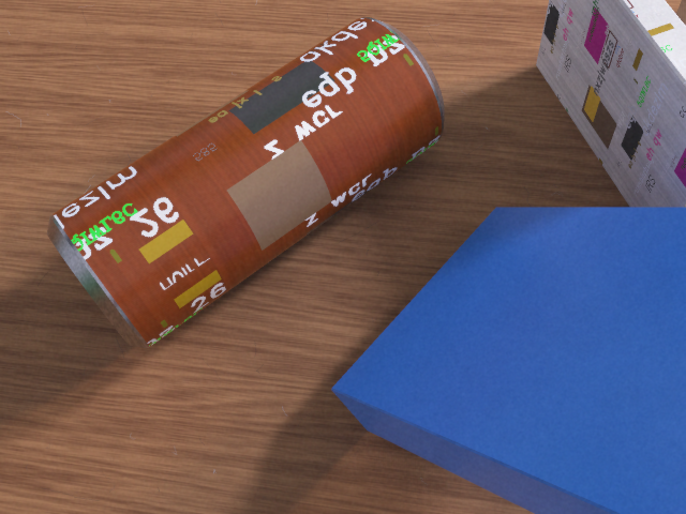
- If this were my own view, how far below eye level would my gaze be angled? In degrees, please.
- 61°.
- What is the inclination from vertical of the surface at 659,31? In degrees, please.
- 90°.
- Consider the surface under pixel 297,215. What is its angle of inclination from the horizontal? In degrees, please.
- 77°.
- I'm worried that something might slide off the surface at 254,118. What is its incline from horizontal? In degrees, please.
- 3°.
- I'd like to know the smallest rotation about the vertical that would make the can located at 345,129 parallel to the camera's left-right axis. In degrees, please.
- 38°.
